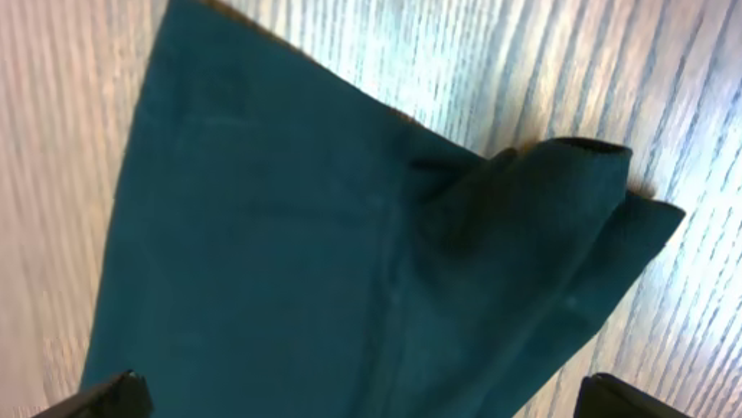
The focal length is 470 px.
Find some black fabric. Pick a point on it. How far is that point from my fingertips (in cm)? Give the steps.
Where the fingertips would meet: pixel (360, 397), depth ≈ 9.5 cm
Black fabric: pixel (363, 277), depth ≈ 23.8 cm
Forward = object depth − fingertip depth = 23.8 − 9.5 = 14.3 cm
Right of the fingertips ≈ 0.1 cm
Down from the fingertips ≈ -0.9 cm
Total distance = √(forward² + right² + down²) = √(14.3² + 0.1² + (-0.9)²) = 14.3 cm
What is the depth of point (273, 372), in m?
0.279
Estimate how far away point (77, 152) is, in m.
0.273
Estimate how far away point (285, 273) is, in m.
0.253
